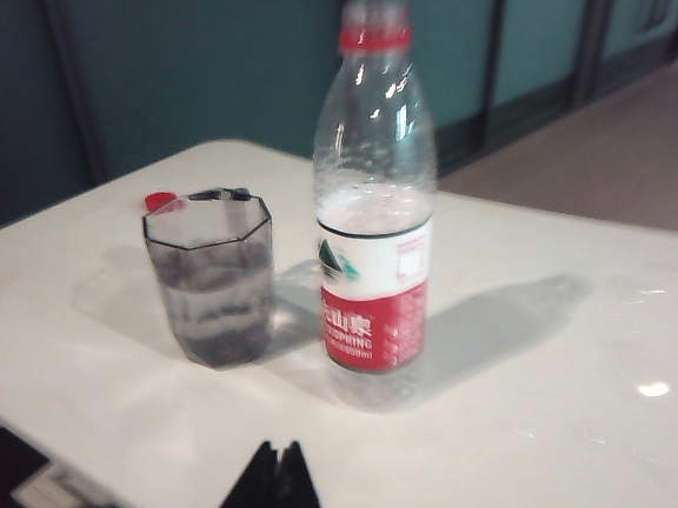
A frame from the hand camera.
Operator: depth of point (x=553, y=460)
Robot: around 0.3 m
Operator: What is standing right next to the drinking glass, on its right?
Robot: A plastic bottle
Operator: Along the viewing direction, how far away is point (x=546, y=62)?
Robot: around 2.9 m
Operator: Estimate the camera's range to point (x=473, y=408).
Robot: around 0.3 m
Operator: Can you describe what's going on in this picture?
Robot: A clear plastic bottle with a red cap and a red and white label stands beside a faceted clear glass holding some liquid. A small red object and a dark object lie behind the glass, and a dark pointed gripper tip pokes in from the bottom edge. The image is a little blurry, with dark teal panels in the background.
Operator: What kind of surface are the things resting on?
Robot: They are on a smooth, shiny white tabletop with a rounded corner.
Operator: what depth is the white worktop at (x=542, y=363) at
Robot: around 0.4 m
